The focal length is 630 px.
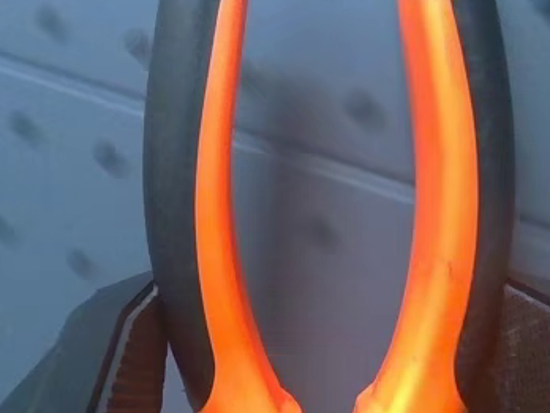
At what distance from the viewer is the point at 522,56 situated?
0.098 metres

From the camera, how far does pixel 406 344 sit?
8.5 cm

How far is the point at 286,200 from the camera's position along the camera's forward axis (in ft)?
0.364

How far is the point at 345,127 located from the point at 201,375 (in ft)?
0.160

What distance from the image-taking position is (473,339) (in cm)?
8.3

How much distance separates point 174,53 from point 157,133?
1.1cm

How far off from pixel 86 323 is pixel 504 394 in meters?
0.058

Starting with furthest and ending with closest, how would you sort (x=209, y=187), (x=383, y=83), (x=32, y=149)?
(x=32, y=149) → (x=383, y=83) → (x=209, y=187)

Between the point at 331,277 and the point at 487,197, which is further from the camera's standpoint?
the point at 331,277

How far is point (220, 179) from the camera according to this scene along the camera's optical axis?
0.082m

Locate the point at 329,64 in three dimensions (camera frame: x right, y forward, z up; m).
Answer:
(0.009, 0.107, 0.024)

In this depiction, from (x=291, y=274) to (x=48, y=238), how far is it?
0.051m

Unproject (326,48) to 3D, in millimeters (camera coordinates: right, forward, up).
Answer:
(9, 107, 27)

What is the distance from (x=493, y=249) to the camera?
0.271 feet

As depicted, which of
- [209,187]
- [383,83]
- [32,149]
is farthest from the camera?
[32,149]

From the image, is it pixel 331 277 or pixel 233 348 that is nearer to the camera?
pixel 233 348

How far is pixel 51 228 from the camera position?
0.410 ft

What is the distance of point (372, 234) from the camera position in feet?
0.349

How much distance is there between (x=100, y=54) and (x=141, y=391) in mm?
69

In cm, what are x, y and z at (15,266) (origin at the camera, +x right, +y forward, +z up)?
(-5.4, 12.8, -1.3)

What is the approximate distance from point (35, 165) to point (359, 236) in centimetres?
6.7

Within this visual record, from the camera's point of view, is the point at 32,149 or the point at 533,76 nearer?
the point at 533,76

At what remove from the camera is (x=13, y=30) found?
126 millimetres
